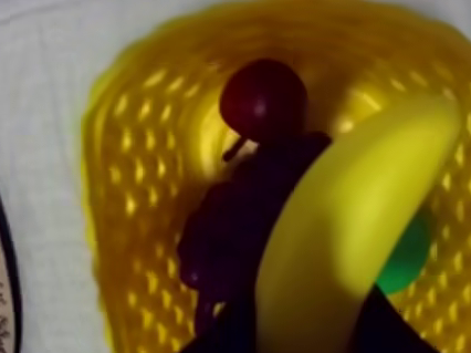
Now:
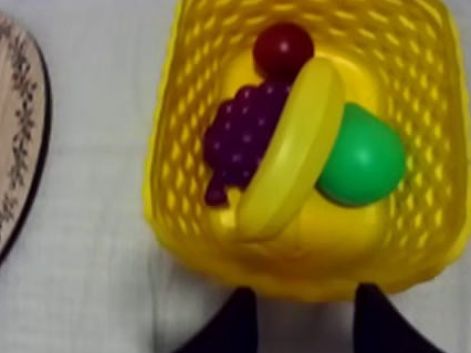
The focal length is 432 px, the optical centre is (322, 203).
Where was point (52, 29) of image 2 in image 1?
out of view
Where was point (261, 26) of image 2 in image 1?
[223, 67]
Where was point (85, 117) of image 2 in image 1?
[41, 207]
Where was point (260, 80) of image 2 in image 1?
[237, 134]
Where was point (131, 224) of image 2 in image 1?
hidden
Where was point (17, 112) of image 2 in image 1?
out of view
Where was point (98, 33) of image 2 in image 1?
[21, 88]
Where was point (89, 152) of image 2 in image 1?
[58, 248]
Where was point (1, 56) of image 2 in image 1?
out of view
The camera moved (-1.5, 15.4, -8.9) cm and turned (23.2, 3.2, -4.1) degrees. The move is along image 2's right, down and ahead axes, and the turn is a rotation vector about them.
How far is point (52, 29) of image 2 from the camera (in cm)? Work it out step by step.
In image 1: out of view, so can't triangulate
Estimated depth ≈ 31.8 cm
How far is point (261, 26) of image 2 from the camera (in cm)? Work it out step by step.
In image 1: (223, 67)
Lens distortion: too large to triangulate
Estimated depth ≈ 31.6 cm
